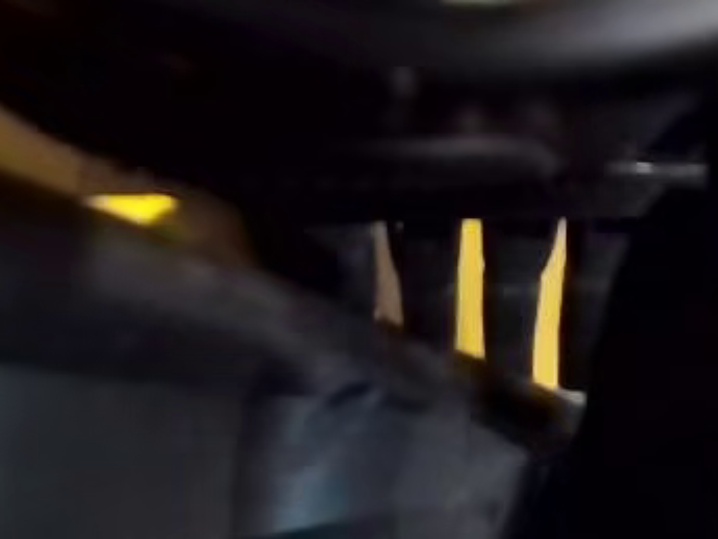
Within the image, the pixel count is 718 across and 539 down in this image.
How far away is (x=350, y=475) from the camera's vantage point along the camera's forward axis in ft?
0.204

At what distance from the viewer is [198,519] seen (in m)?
0.055

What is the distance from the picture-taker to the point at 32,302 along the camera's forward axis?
0.152 ft

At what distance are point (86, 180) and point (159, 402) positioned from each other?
1.85 inches

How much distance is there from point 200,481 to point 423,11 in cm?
4.2

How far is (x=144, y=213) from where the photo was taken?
85mm

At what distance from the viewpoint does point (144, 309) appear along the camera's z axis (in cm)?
5.0

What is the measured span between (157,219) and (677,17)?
0.065 metres

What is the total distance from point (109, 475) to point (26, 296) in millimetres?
15

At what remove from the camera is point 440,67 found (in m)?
0.049

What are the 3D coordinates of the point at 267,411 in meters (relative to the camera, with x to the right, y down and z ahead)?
(-0.008, 0.013, 0.058)

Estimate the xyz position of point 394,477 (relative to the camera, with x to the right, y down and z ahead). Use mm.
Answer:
(4, 22, 65)

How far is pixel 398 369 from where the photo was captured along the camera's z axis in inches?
2.62

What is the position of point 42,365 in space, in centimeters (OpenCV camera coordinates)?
(-2.2, 0.7, 4.7)

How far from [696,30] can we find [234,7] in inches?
1.33

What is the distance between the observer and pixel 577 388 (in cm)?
10.7

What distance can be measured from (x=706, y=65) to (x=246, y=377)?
45 millimetres

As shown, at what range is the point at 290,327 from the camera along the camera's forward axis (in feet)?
0.193
